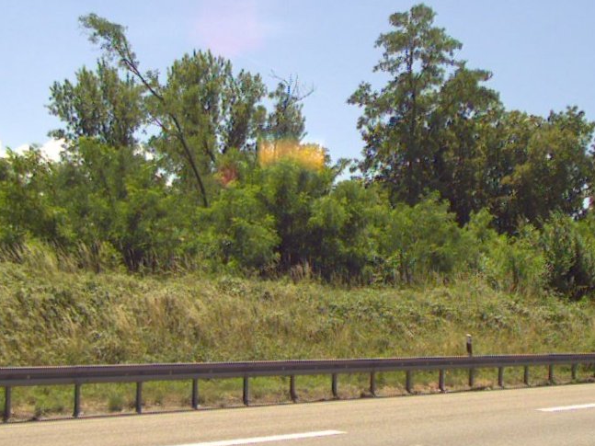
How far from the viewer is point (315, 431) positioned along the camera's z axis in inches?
510

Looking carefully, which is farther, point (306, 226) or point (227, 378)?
point (306, 226)

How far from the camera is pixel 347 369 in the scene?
20.3 metres

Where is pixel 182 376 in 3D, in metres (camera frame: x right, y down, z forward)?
(-2.18, 2.77, 16.94)

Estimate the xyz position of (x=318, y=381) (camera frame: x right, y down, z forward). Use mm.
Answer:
(485, 3493, 20837)

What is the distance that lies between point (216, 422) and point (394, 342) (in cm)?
1130

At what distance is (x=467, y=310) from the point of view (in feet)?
97.6

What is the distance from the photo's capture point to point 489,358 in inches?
957

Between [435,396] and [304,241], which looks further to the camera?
[304,241]

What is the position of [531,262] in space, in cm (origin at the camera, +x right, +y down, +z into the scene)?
(1006, 170, 4059)

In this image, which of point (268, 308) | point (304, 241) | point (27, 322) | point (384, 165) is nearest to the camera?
point (27, 322)

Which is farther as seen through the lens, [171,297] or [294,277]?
[294,277]

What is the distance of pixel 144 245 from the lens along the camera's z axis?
2946cm

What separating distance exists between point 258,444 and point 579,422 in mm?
5802

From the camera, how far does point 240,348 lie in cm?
2072

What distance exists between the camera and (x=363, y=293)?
88.3ft

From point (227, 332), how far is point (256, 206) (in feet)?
38.8

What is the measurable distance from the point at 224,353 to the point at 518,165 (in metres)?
54.5

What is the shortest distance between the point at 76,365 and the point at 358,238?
1884 cm

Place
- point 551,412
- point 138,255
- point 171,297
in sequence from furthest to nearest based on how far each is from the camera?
point 138,255
point 171,297
point 551,412

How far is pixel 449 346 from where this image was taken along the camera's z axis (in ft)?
83.6

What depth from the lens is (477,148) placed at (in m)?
64.7

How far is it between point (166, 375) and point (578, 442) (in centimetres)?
770
